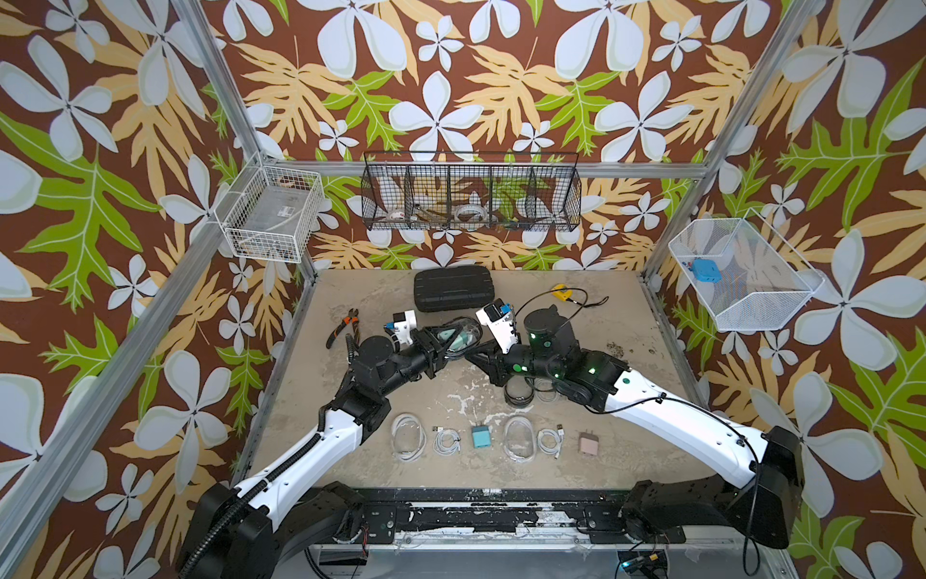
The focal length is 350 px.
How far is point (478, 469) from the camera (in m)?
0.835
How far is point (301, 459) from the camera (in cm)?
48.2
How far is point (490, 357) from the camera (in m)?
0.616
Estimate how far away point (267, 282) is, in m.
1.008
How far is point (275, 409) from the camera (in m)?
0.935
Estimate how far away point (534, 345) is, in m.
0.562
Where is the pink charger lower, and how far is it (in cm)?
(589, 442), 85.5 cm
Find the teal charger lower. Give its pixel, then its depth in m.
(481, 435), 0.864 m
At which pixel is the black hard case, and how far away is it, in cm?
(435, 289), 111.7 cm
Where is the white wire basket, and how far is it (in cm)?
(272, 213), 87.0 cm
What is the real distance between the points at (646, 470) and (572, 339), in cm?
50.7
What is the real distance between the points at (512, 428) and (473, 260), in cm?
59.1
